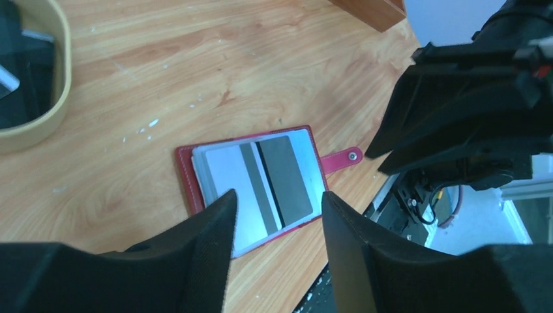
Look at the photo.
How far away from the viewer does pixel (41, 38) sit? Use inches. 7.0 inches
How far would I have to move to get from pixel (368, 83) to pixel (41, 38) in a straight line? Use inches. 15.5 inches
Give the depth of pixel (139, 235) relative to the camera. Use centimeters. 20.3 centimeters
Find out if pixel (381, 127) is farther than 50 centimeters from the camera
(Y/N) N
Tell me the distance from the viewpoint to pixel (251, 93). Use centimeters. 29.5 centimeters
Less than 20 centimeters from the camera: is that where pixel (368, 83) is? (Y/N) N
